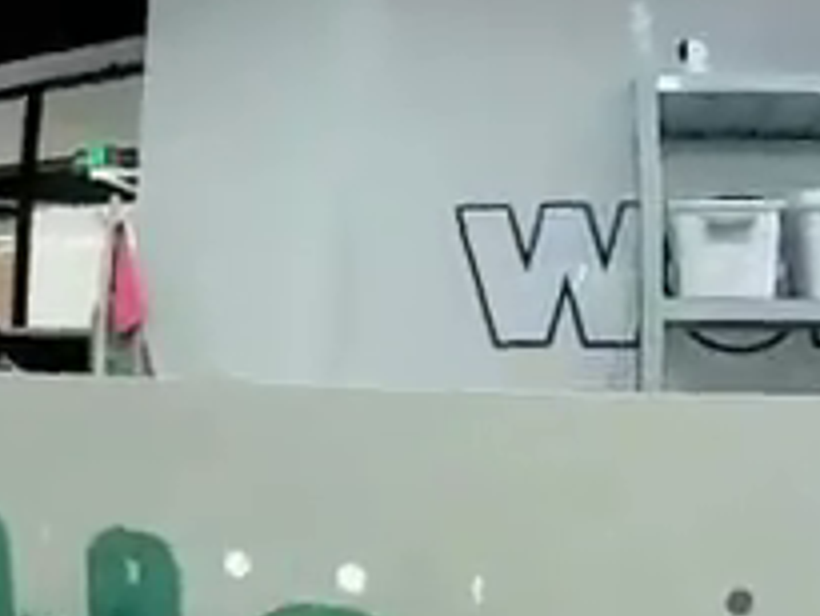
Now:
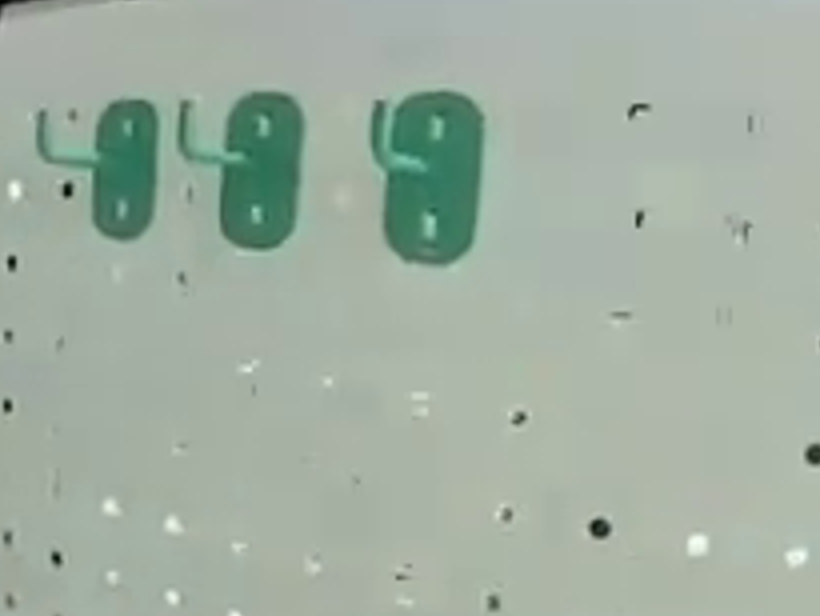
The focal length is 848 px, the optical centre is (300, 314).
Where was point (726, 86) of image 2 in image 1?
[723, 562]
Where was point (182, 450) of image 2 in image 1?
out of view
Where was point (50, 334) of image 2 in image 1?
out of view
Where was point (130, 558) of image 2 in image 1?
out of view
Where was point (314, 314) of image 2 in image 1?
out of view
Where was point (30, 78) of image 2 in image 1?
out of view
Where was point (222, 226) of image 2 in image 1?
out of view
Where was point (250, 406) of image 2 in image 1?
out of view
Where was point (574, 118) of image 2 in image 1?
[524, 604]
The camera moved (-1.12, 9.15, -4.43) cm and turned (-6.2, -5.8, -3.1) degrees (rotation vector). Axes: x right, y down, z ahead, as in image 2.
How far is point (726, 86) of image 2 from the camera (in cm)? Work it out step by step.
Same point in image 1: (723, 562)
Lens distortion: too large to triangulate
Estimated depth ≈ 18.0 cm
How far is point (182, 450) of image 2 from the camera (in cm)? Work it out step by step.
Same point in image 1: out of view, so can't triangulate
Estimated depth ≈ 25.8 cm
